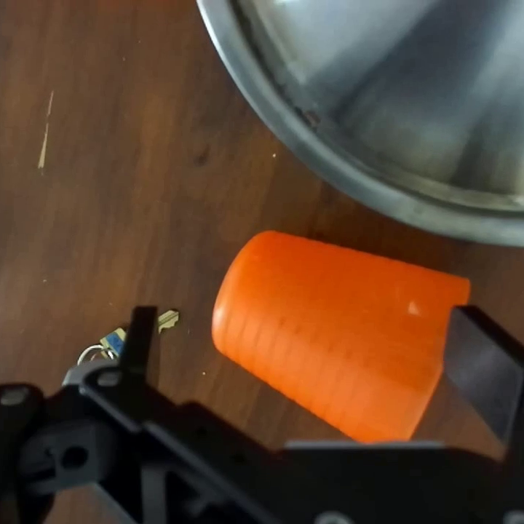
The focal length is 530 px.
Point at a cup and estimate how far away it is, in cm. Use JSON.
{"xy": [338, 334], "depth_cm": 19.5}
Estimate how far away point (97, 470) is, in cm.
11.6
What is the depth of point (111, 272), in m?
0.291
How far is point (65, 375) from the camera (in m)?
0.315
